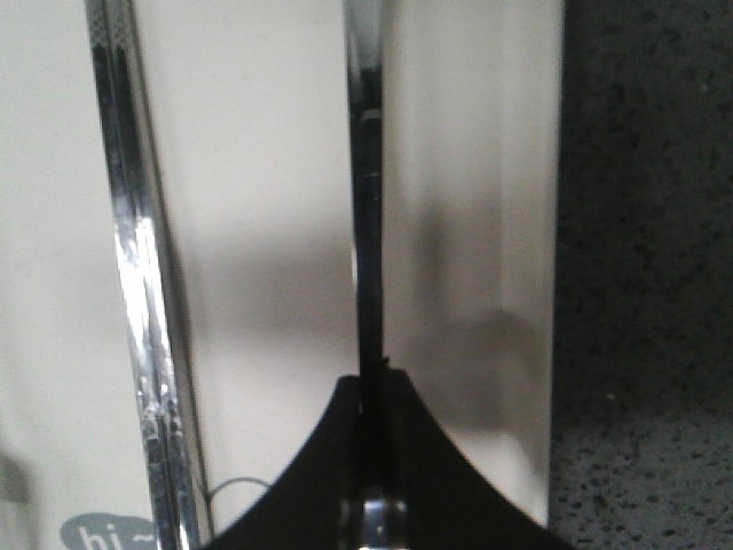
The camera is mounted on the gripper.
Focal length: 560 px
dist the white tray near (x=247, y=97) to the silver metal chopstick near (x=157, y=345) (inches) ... 2.5
